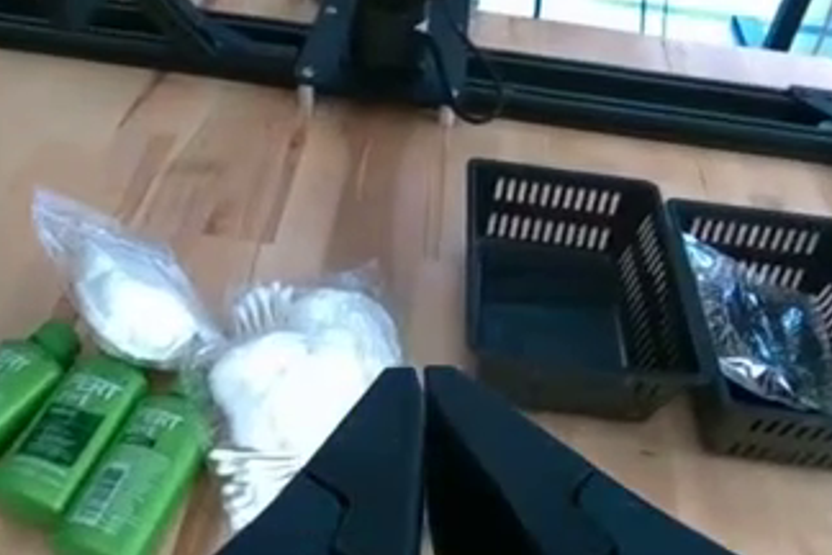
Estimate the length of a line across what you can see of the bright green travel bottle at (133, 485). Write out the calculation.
True size: about 3.8 cm
Edges: (98, 464), (175, 511)
Apparent size = sqrt((175 - 98)^2 + (511 - 464)^2) = 90 px
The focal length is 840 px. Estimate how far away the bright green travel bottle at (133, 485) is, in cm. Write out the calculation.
Depth = focal length * true size / apparent size = 840 * 3.8 / 90 = 35.5 cm
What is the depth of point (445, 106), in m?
0.617
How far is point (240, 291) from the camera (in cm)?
46.9
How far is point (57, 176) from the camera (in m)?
0.534
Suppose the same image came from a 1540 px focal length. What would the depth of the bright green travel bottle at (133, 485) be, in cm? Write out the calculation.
Depth = focal length * true size / apparent size = 1540 * 3.8 / 90 = 65.0 cm
